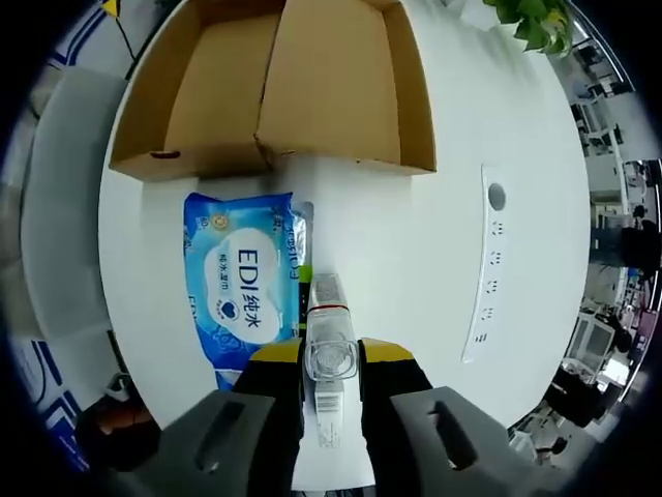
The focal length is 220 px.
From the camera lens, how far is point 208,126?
194mm

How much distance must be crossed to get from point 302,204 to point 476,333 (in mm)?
305

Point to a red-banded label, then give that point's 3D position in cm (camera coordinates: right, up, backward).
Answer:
(330, 293), at (-0.1, -3.6, -15.6)

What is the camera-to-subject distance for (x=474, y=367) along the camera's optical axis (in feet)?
0.86

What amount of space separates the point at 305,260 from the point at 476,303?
0.24 meters

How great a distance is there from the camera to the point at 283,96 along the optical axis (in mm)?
128

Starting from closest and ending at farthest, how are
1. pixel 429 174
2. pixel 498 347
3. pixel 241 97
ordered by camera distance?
pixel 241 97
pixel 429 174
pixel 498 347

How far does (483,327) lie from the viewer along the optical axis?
0.26 m

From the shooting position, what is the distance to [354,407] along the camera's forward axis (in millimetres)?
245

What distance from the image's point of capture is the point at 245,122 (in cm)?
12.0

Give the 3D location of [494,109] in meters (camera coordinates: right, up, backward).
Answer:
(0.269, 0.223, -0.230)

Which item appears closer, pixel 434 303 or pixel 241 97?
pixel 241 97

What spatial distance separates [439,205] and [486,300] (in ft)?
0.54

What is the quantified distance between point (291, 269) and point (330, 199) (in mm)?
84

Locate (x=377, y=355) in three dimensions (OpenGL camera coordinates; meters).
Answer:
(0.020, -0.050, -0.087)

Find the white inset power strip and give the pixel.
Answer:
(484, 264)

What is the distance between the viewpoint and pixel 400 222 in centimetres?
22.8

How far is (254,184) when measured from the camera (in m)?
0.21
